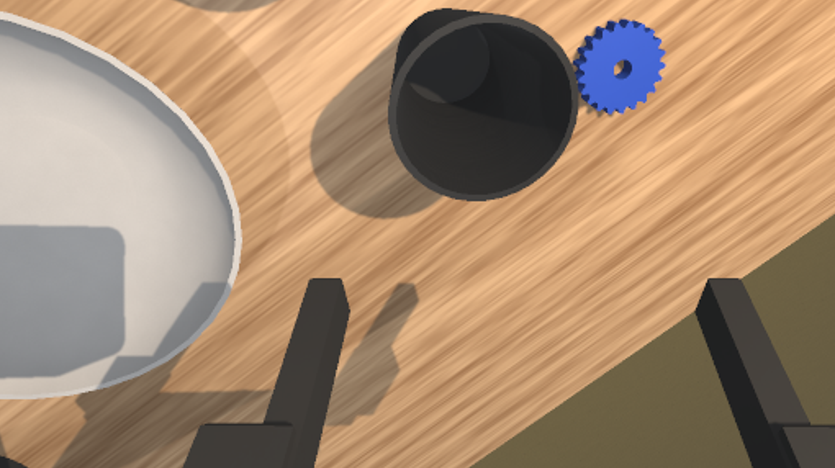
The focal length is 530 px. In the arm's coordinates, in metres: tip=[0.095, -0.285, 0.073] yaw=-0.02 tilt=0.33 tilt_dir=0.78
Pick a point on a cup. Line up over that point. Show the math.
Cup: at (480, 103)
Spot straight below the gripper: (428, 97)
Gap right in the image ≈ 0.026 m
Gap up in the image ≈ 0.000 m
Image right, in the arm's axes = (cos(yaw), sin(yaw)) = (cos(-0.02), sin(-0.02)) = (1.000, -0.020)
Image up, in the arm's axes = (-sin(yaw), cos(yaw)) = (0.020, 1.000)
Move = gap right * image right + gap up * image up = 0.026 * (1.000, -0.020) + 0.000 * (0.020, 1.000) = (0.026, -0.001) m
New position = tip + move = (0.095, -0.285) + (0.026, -0.001) = (0.121, -0.286) m
Distance to move = sqrt(0.026^2 + (-0.001)^2) = 0.026 m
Lined up before moving (within 0.02 m)? 0.026 >= 0.02, so no
